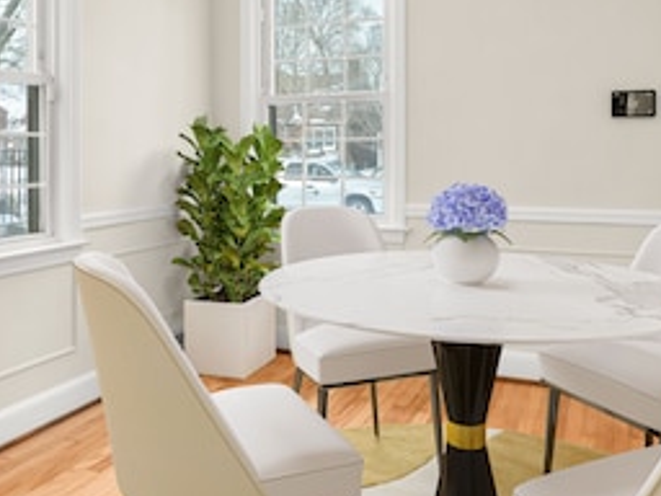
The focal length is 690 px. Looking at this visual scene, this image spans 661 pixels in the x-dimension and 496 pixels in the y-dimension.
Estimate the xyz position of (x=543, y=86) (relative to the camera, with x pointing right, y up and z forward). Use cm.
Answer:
(108, 82, 335)

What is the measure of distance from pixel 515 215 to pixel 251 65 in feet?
5.78

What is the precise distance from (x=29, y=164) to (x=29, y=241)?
0.34 m

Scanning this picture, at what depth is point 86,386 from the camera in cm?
336

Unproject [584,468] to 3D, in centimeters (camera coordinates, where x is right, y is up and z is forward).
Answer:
(52, -43, 145)

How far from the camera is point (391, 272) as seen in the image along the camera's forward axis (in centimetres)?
199

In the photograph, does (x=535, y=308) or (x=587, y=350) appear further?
(x=587, y=350)

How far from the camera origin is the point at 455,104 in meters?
3.56

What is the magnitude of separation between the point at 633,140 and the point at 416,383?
5.28 ft

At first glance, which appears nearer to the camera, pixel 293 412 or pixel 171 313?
pixel 293 412

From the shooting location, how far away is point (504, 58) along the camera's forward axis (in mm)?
3415

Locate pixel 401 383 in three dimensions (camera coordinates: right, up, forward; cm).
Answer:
(37, -65, 359)

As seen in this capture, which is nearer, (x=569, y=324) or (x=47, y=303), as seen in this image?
(x=569, y=324)

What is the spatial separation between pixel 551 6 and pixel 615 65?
0.44 meters

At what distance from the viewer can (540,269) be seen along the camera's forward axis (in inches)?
80.5

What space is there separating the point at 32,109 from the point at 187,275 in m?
1.30

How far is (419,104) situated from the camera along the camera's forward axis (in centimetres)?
364

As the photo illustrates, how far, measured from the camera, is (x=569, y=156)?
3.35 m

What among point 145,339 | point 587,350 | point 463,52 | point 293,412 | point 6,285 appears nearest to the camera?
point 145,339

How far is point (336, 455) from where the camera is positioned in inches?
60.0

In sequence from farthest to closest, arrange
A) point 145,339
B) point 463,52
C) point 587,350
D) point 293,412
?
point 463,52
point 587,350
point 293,412
point 145,339

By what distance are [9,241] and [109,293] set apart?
1857 millimetres

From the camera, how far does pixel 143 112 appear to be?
3572mm
